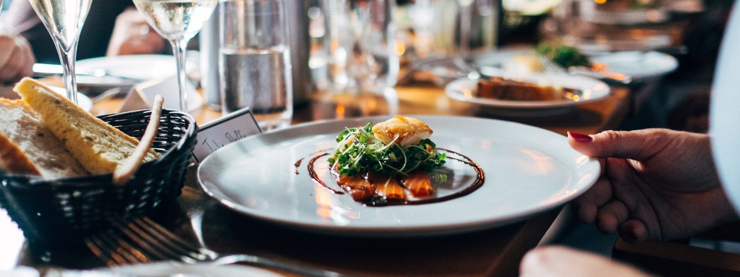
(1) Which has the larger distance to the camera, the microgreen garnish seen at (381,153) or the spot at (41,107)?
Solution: The microgreen garnish seen at (381,153)
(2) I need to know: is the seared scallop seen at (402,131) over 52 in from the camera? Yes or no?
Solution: No
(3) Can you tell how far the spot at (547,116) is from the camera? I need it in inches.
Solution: 32.1 in
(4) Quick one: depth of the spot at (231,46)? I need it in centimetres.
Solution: 73.9 cm
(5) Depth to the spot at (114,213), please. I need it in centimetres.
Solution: 45.1 cm
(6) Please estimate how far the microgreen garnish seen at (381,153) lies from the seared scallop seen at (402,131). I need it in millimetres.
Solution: 29 mm
